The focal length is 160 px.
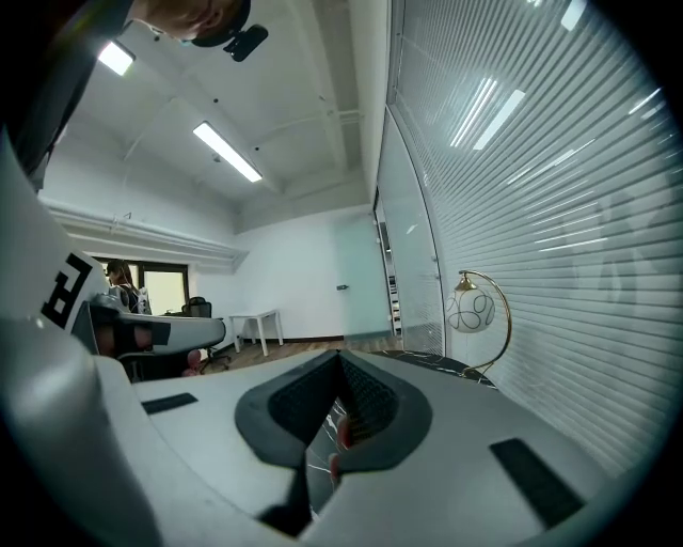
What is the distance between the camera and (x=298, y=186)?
3159mm

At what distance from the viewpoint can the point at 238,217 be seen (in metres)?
3.351

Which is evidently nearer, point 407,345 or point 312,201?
point 407,345

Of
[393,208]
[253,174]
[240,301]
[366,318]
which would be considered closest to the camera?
[393,208]

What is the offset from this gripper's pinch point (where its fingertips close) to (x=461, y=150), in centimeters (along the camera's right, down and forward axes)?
(44.2, -50.0, 31.7)

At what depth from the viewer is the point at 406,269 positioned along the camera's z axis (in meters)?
1.415

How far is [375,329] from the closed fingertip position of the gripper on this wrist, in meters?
2.976

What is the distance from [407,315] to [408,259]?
25.52 inches

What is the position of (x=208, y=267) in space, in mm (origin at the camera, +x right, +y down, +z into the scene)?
(-2676, -92, 2675)

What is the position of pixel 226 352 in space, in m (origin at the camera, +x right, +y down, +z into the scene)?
(-2.317, 1.596, 2.622)

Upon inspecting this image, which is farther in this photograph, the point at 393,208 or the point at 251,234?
the point at 251,234

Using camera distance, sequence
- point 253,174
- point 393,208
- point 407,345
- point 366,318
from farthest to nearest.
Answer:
1. point 366,318
2. point 253,174
3. point 407,345
4. point 393,208

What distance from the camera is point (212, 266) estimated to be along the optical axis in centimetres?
278.8

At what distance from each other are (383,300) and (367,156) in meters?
2.391

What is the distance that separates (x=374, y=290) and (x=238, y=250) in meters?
2.868

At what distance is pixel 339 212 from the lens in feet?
9.817

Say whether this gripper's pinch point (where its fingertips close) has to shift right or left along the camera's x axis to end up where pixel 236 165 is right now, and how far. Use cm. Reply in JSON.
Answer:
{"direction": "left", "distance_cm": 141.2}

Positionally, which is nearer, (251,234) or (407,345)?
(407,345)

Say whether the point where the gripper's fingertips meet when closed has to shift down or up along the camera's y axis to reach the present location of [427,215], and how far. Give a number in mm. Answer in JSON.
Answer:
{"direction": "up", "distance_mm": 370}

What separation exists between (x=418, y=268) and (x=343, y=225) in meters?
2.103

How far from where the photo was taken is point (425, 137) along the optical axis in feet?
2.027

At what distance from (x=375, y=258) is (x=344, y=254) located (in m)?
0.565

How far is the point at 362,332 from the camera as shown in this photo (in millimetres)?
2870

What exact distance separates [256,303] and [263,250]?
1.152 metres

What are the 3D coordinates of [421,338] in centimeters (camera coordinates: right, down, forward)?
(65.0, 54.7, 120.7)

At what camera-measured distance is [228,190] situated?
286.5cm

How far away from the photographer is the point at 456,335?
27.73 inches
